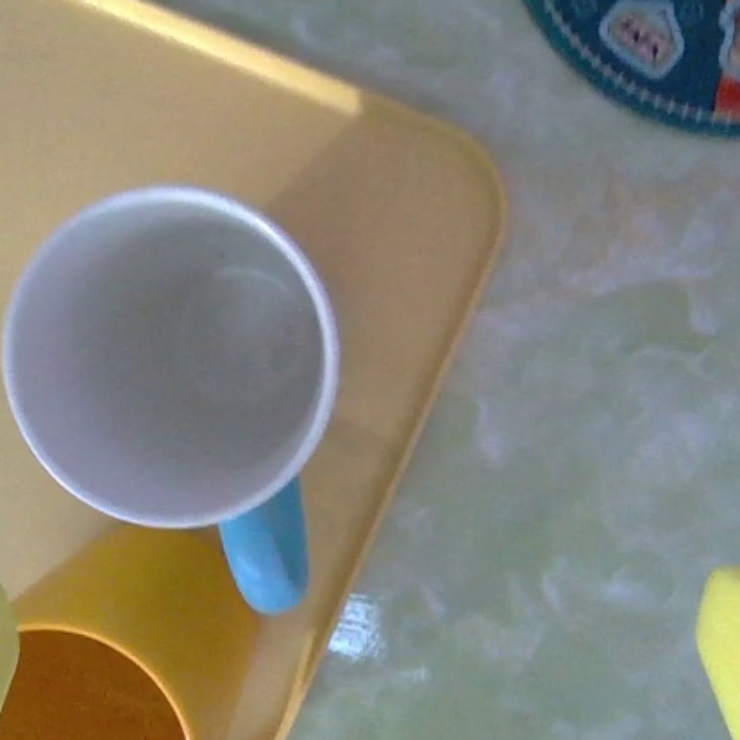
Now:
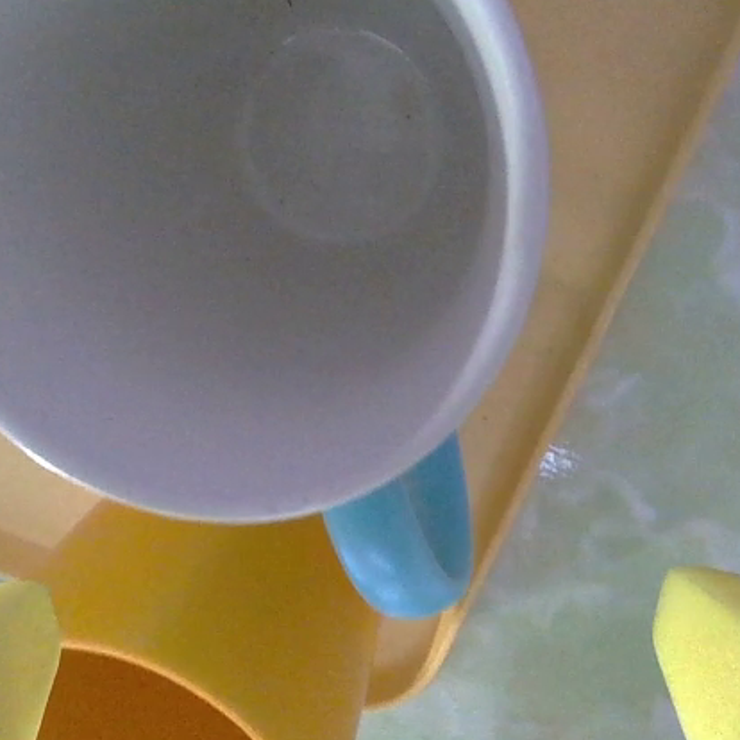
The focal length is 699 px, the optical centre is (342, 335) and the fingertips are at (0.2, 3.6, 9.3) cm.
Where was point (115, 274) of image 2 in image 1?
[110, 395]
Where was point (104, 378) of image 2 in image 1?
[103, 445]
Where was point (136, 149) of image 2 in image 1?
[126, 329]
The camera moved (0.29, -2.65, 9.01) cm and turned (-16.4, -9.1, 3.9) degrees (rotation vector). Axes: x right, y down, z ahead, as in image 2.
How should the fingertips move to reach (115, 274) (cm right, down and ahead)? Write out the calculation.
Match in image 1: (110, 395)
Lens distortion: small
Without the rotation = (110, 395) rotated by (16.4, 9.1, -3.9) degrees = (224, 206)
Disparity in x = 224 − 115 = 109 px
Pixels from centre = 224 − 342 = -118 px
Depth = (focal length × move right − pixels from centre × move ahead) ÷ disparity = (699 × 0.29 − (-118) × 9.01) ÷ 109 = (202.71 − (-1063.18)) ÷ 109 = 1265.89 ÷ 109 = 11.6 cm
Right of the camera = (x − centre x) × depth ÷ focal length = (115 − 342) × 11.6 ÷ 699 = -3.8 cm
Down from the camera = (y − centre y) × depth ÷ focal length = (274 − 335) × 11.6 ÷ 699 = -1.0 cm
Offset = (right, down, depth) − fingertips = (-3.8, -1.0, 11.6) − (0.2, 3.6, 9.3) = (-4.0, -4.6, 2.3) cm
If I closed now, would that point be between the fingertips? no
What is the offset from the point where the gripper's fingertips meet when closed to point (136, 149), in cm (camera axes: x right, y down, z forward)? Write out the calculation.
Match in image 1: (126, 329)
Lens distortion: small
Without the rotation = (126, 329) rotated by (16.4, 9.1, -3.9) degrees = (230, 138)
Disparity in x = 230 − 136 = 94 px
Pixels from centre = 230 − 342 = -112 px
Depth = (focal length × move right − pixels from centre × move ahead) ÷ disparity = (699 × 0.29 − (-112) × 9.01) ÷ 94 = (202.71 − (-1009.12)) ÷ 94 = 1211.83 ÷ 94 = 12.9 cm
Right of the camera = (x − centre x) × depth ÷ focal length = (136 − 342) × 12.9 ÷ 699 = -3.8 cm
Down from the camera = (y − centre y) × depth ÷ focal length = (149 − 335) × 12.9 ÷ 699 = -3.4 cm
Offset = (right, down, depth) − fingertips = (-3.8, -3.4, 12.9) − (0.2, 3.6, 9.3) = (-4.0, -7.0, 3.6) cm
If I closed now, would that point be between the fingertips? no
